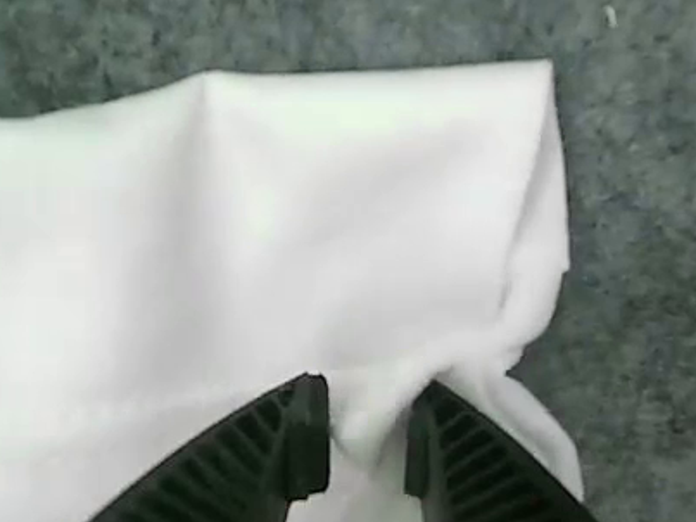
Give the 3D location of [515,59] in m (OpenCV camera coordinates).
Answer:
(0.024, -0.029, 0.111)

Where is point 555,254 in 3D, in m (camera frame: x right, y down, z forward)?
(0.032, -0.001, 0.119)

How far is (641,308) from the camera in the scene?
126 millimetres

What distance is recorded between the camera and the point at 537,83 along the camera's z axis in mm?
110

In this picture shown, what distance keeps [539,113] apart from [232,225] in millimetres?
48

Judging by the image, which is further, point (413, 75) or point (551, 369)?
point (551, 369)

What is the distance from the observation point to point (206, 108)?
0.11 m

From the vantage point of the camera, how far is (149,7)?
110 millimetres

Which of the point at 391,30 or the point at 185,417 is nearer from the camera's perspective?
the point at 391,30

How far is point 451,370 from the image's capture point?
12.5cm

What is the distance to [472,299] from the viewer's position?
0.393 feet

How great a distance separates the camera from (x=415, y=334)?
124 millimetres

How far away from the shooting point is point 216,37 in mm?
112

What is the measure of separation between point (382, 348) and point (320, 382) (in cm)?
1.2

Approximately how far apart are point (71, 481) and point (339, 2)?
89mm

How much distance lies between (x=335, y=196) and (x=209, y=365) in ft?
0.12

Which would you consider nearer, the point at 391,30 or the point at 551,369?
the point at 391,30

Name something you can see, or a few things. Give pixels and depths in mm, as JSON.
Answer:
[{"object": "white shirt", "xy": [249, 222], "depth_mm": 119}]
